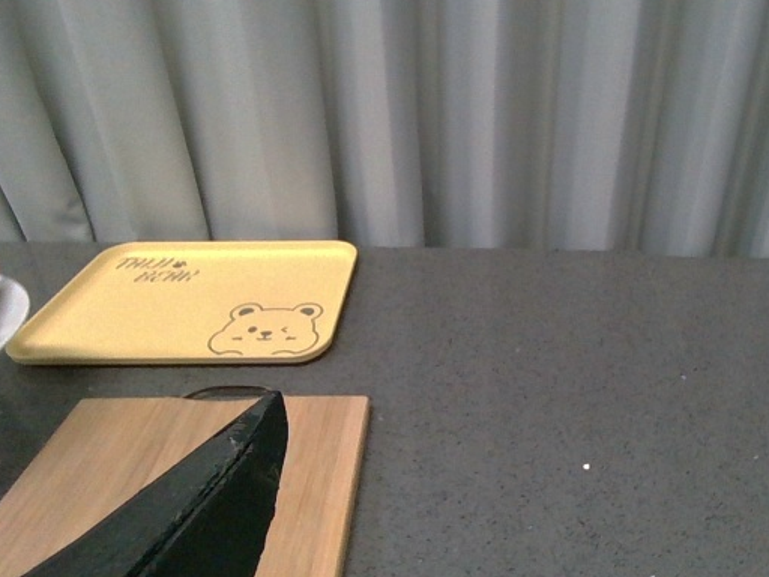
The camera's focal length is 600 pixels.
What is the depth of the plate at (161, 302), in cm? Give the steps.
Physical size ≈ 31.0 cm
Edge pixels: (46, 304), (342, 301)
Apparent size = √((342 - 46)² + (304 - 301)²) = 296 px
Depth = focal length · physical size / apparent size = 600 · 31.0 / 296 = 62.8 cm
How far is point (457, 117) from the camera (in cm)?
70.7
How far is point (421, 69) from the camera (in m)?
0.684
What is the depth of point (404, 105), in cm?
68.4
